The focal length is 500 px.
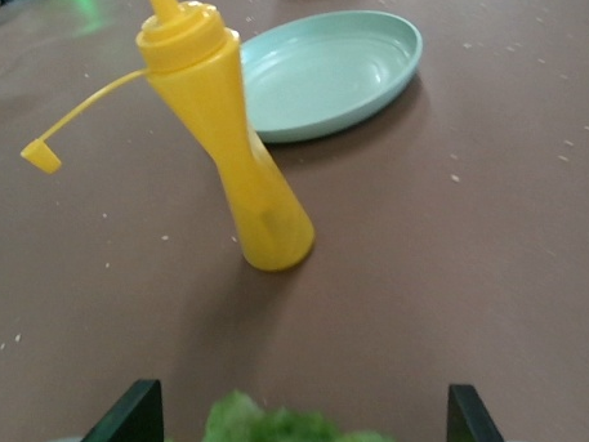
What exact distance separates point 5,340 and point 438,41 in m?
0.412

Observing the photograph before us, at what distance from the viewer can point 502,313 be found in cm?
23.5

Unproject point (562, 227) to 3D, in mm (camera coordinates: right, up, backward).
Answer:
(146, -4, -259)

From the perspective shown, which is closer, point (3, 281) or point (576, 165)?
point (576, 165)

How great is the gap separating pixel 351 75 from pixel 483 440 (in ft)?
1.208

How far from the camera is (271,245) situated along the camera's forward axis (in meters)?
0.287

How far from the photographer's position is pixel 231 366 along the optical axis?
0.863 ft

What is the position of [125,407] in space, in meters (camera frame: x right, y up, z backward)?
(-0.044, -0.049, -0.136)

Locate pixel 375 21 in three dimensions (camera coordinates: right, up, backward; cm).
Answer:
(7.7, 19.0, -46.5)

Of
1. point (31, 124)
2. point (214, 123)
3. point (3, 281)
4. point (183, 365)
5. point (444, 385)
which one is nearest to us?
point (444, 385)

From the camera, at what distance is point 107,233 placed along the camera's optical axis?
0.381m

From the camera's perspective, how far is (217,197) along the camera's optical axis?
372mm

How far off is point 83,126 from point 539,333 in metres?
0.472

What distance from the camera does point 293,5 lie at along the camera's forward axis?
2.018 feet

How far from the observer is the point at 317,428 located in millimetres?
221

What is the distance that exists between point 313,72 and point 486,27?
165 millimetres

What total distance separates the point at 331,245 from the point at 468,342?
0.339 ft

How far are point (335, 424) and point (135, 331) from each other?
0.452ft

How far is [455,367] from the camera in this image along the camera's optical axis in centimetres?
22.4

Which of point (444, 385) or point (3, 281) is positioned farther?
point (3, 281)

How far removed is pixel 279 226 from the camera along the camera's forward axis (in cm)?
28.0

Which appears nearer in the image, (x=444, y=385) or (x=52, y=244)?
(x=444, y=385)

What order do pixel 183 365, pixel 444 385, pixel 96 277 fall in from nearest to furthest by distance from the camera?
pixel 444 385
pixel 183 365
pixel 96 277
